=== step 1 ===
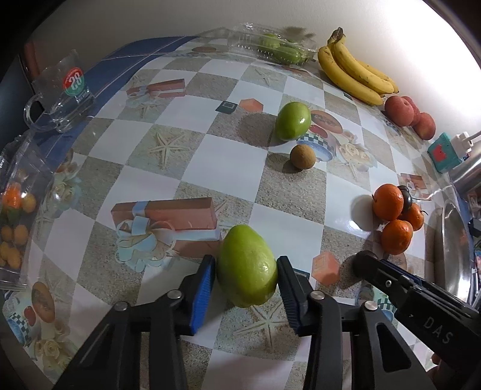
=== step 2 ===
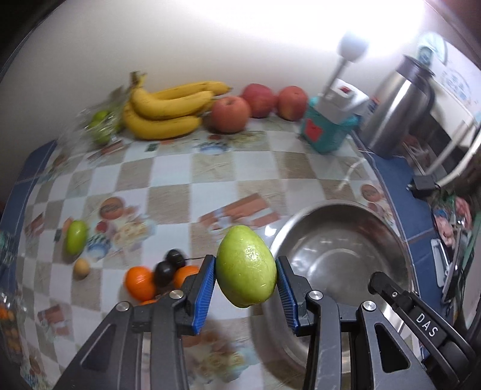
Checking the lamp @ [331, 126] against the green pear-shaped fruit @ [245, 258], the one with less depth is the green pear-shaped fruit.
